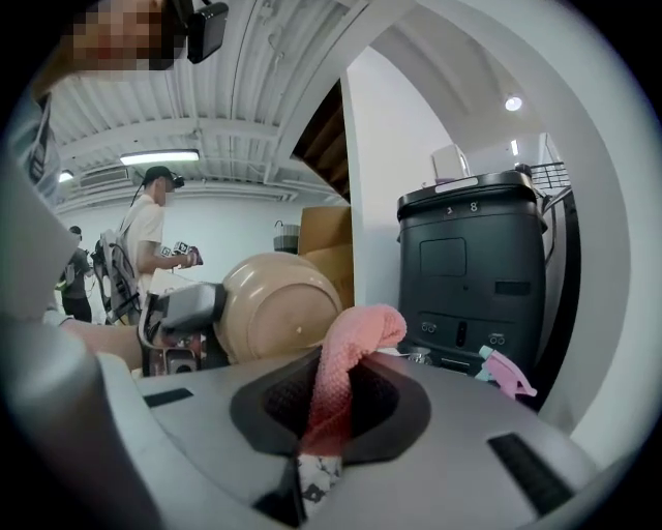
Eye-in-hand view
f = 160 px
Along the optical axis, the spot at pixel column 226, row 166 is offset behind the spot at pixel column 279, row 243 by forty-two centimetres.
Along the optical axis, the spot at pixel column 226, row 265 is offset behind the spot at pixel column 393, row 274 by two hundred one centimetres.
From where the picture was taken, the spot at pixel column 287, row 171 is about two hundred fifty-six centimetres away.
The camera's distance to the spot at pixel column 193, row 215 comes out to two hundred fifty centimetres.
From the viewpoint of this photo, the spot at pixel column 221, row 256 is two hundred eighty-three centimetres away.
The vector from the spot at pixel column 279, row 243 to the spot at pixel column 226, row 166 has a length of two hundred fourteen centimetres.
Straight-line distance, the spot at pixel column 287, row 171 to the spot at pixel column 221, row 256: two hundred thirteen centimetres.
